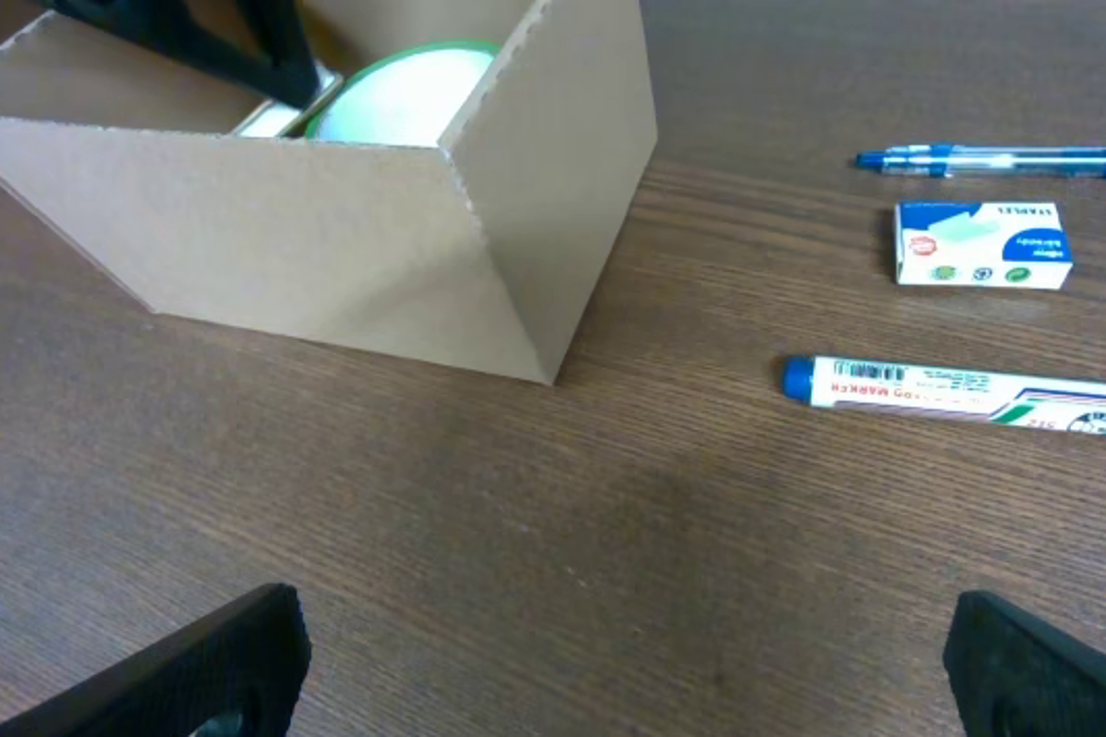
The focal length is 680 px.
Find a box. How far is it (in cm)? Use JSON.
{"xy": [416, 252], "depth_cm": 18.9}
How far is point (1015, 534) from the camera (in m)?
0.186
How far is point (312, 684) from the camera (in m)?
0.194
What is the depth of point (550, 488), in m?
0.217
